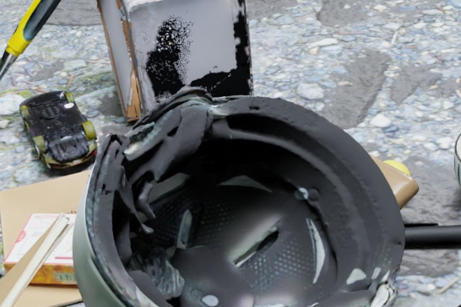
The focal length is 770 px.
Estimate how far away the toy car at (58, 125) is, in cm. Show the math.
Endpoints: (44, 92), (77, 166)
Actual span ≈ 9.4 cm
Apparent span = √((77 - 44)² + (166 - 92)²) = 81 px
Depth = focal length × actual span / apparent span = 770 × 9.4 / 81 = 89.4 cm
